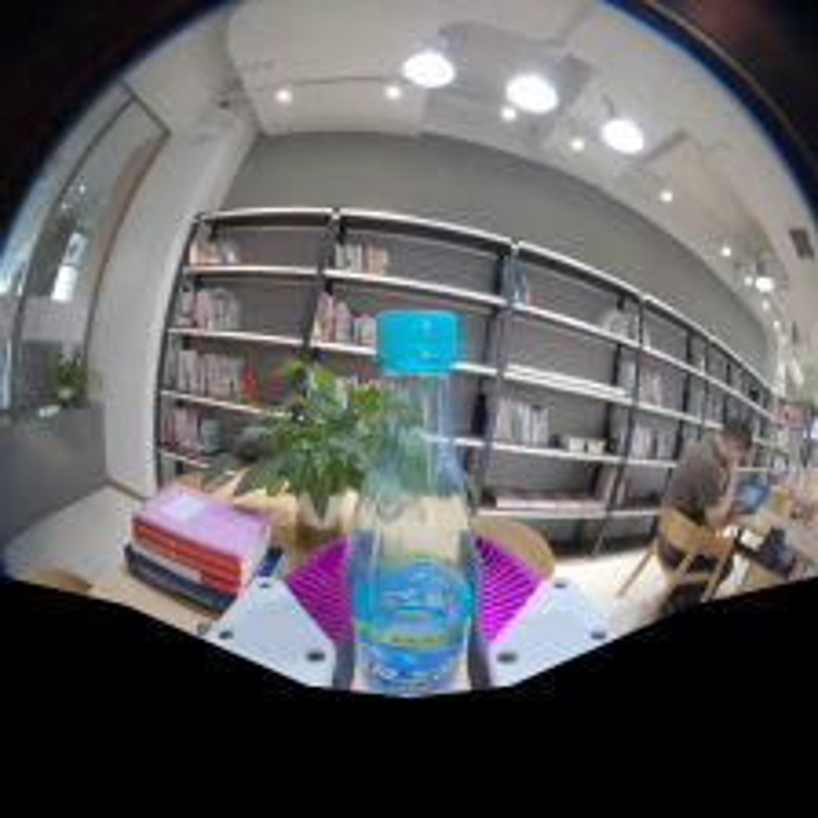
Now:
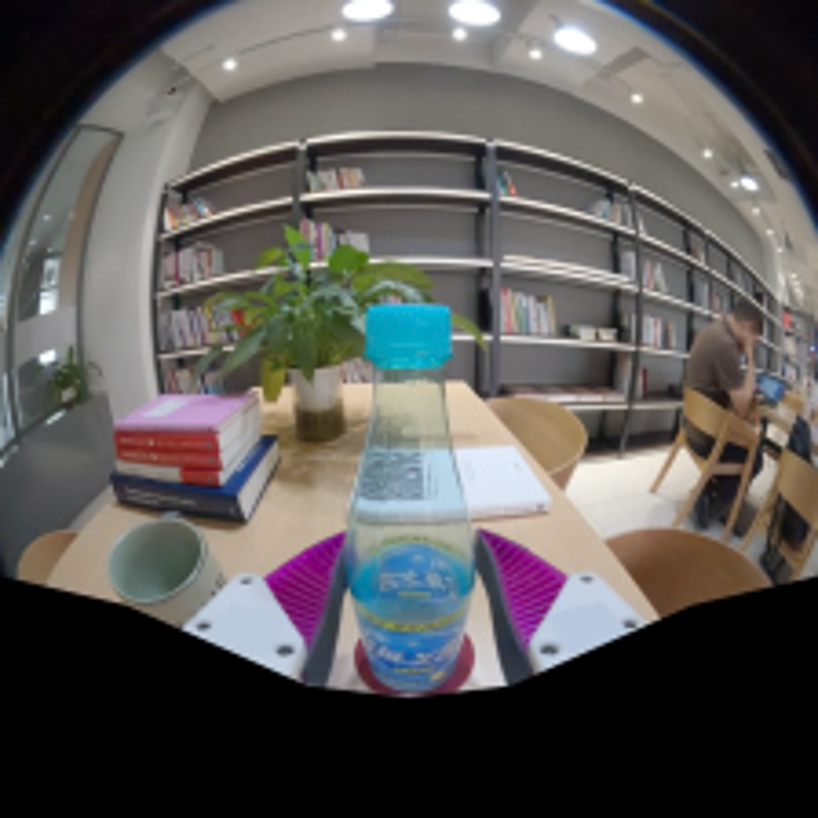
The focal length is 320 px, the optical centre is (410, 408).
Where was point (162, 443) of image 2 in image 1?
[184, 549]
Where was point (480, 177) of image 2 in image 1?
[499, 277]
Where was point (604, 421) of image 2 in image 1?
[580, 528]
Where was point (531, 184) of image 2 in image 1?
[546, 289]
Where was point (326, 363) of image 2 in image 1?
[333, 491]
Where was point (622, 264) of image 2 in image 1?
[621, 375]
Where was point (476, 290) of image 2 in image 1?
[477, 393]
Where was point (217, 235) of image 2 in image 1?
[238, 284]
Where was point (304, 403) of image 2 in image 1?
[307, 518]
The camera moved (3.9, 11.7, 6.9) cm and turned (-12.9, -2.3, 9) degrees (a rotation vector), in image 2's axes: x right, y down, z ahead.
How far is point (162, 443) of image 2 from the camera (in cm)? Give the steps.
Same point in image 1: (184, 549)
Lens distortion: too large to triangulate
Estimated depth ≈ 30.3 cm
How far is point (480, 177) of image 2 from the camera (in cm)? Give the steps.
Same point in image 1: (499, 277)
Lens distortion: too large to triangulate
Estimated depth ≈ 161.5 cm
